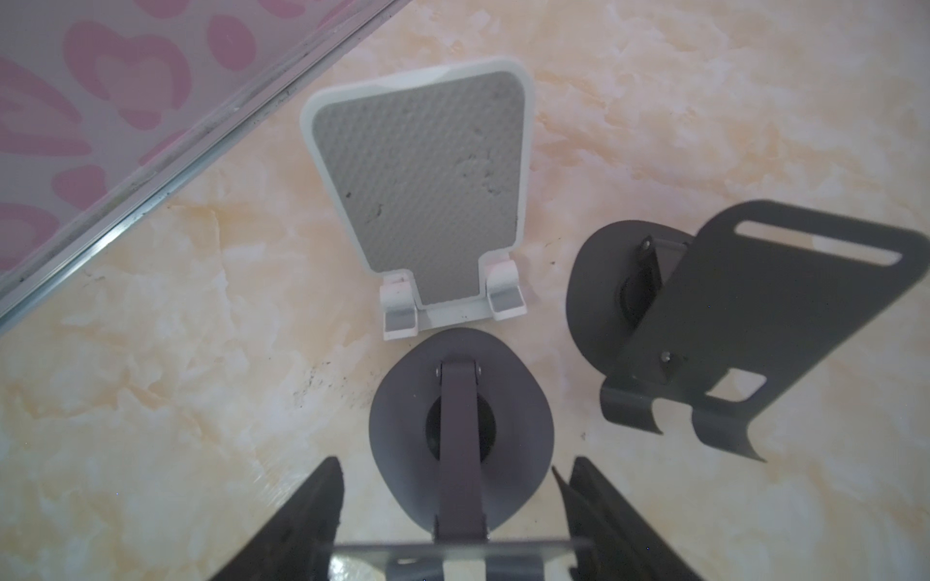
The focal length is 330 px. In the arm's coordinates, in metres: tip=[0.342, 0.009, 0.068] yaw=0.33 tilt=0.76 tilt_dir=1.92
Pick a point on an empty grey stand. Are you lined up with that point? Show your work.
Empty grey stand: pixel (460, 427)
Going straight down, the gripper lands at: (450, 472)
Gap right in the picture: about 0.004 m
Gap up in the picture: about 0.011 m
Picture right, in the arm's axes = (cos(yaw), sin(yaw)) = (cos(0.33), sin(0.33)) = (0.946, 0.324)
Picture up, in the arm's axes = (-sin(yaw), cos(yaw)) = (-0.324, 0.946)
Move = gap right * picture right + gap up * picture up = 0.004 * (0.946, 0.324) + 0.011 * (-0.324, 0.946) = (0.000, 0.012) m
Target = tip + move = (0.342, 0.009) + (0.000, 0.012) = (0.342, 0.021) m
Distance to move = sqrt(0.000^2 + 0.012^2) = 0.012 m
Lined up (within 0.02 m)? 0.012 < 0.02, so yes
